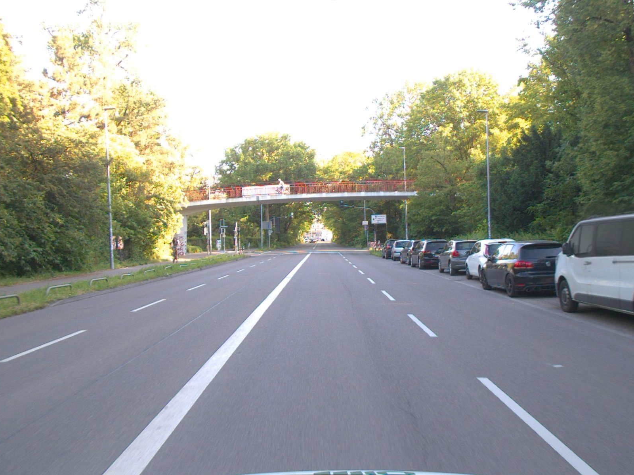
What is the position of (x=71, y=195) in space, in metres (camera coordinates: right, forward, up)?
(-10.92, 28.75, 1.79)

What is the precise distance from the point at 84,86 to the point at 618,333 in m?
33.7

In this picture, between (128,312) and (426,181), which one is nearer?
(128,312)

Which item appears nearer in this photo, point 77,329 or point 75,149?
point 77,329

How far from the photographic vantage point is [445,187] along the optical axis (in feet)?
193

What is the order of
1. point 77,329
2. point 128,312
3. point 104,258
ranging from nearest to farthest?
point 77,329 → point 128,312 → point 104,258

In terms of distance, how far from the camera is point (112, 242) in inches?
1419

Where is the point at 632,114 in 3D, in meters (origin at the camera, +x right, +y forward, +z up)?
(9.58, 19.22, 3.55)

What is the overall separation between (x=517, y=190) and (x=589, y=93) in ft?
42.3

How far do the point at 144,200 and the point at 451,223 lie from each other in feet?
84.2

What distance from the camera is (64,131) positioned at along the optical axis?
30.0 metres

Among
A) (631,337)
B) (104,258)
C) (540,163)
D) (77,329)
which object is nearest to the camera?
(631,337)

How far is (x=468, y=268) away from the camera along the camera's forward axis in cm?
2467

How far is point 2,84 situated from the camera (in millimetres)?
19059

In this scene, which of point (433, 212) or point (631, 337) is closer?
point (631, 337)

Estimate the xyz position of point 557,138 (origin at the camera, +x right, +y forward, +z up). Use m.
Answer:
(13.37, 35.28, 5.24)

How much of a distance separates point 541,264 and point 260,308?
7.64 metres

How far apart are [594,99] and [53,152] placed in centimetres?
2173

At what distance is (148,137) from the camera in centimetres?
5163

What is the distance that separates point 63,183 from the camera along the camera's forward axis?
92.9 ft

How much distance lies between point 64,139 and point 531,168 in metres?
22.7

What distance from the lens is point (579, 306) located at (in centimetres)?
1298

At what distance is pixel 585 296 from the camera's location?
41.4 feet
